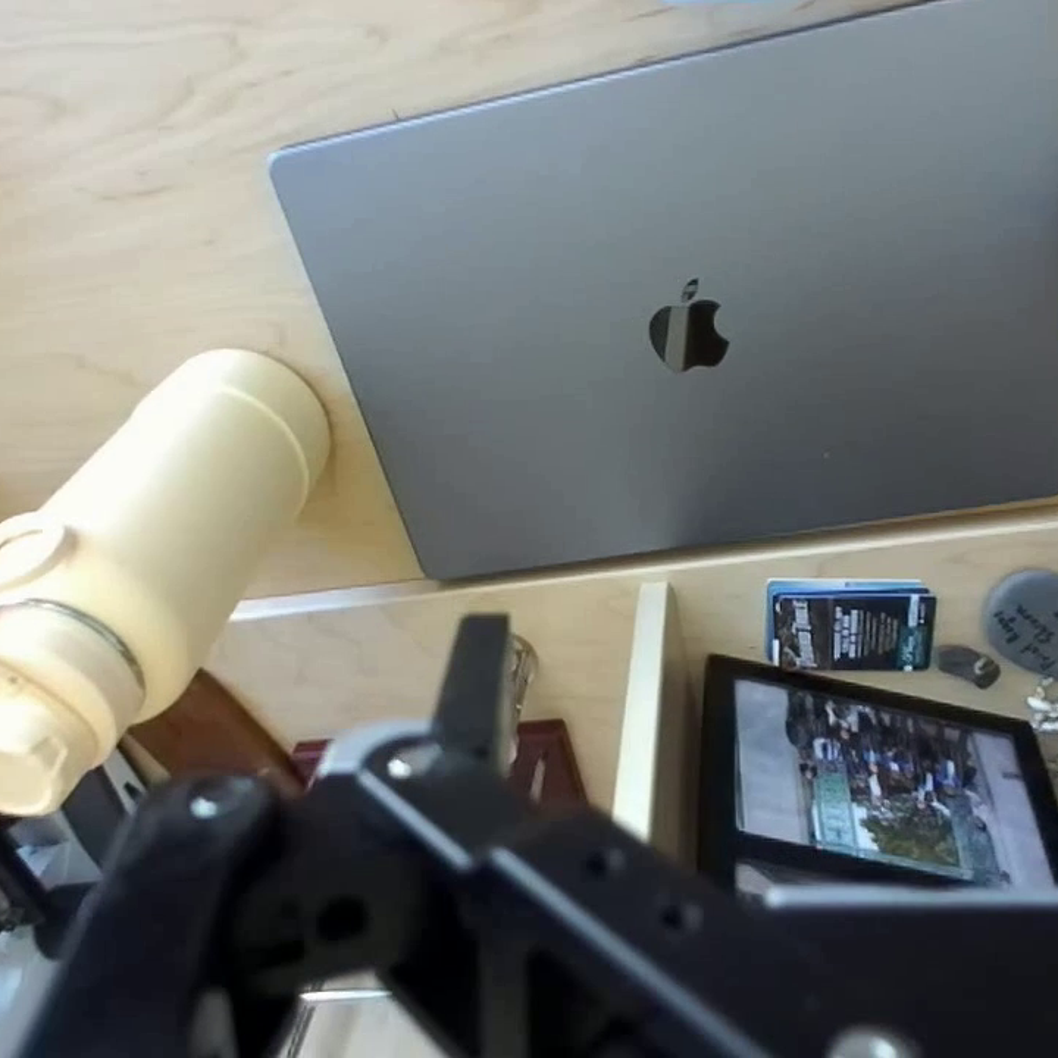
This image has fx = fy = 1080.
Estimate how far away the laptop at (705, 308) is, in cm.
54.3
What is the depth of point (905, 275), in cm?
49.9
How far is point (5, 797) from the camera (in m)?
0.387
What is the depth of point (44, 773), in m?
0.378
